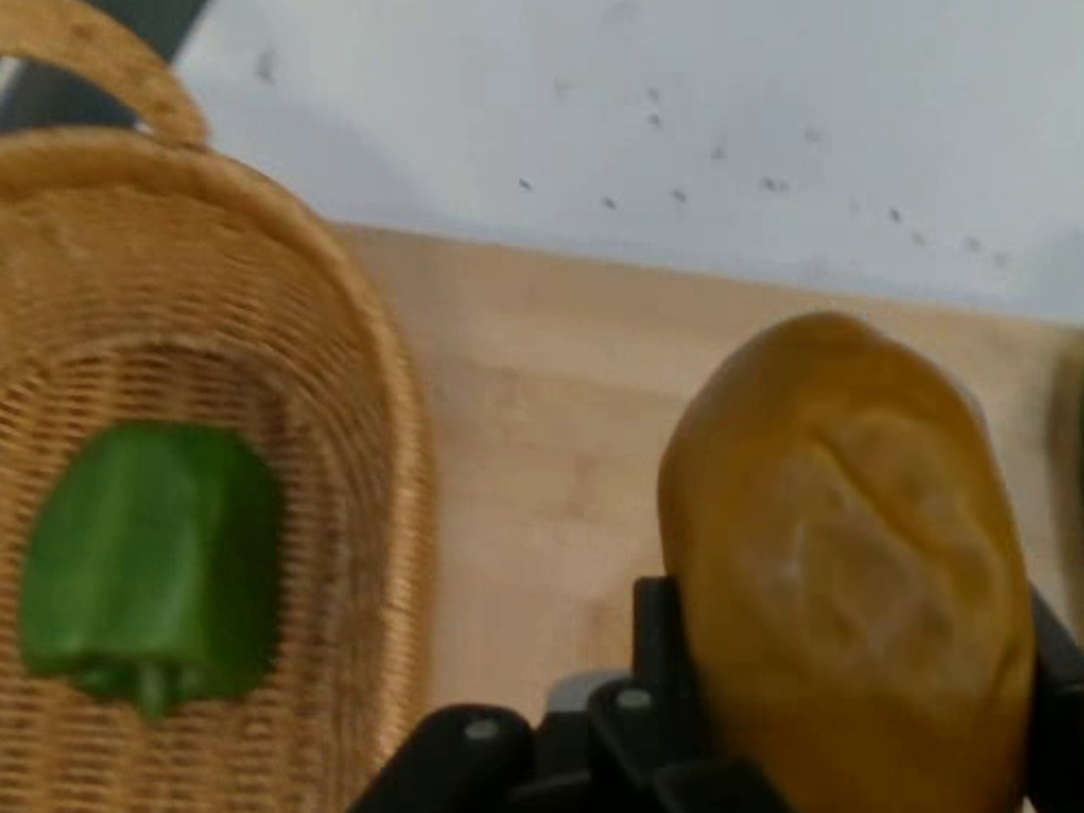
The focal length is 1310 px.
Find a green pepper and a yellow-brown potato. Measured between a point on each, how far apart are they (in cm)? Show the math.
Green pepper: at (153, 570), depth ≈ 37.5 cm
Yellow-brown potato: at (848, 579), depth ≈ 14.6 cm
Offset in the image plane ≈ 15.5 cm
Depth offset = 37.5 - 14.6 = 22.9 cm
Total distance = √(offset in the image plane² + depth offset²) = √(15.5² + 22.9²) = 27.7 cm
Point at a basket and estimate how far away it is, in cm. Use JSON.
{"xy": [90, 227], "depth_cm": 45.0}
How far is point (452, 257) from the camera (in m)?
0.47
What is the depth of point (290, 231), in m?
0.40
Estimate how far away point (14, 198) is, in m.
0.44
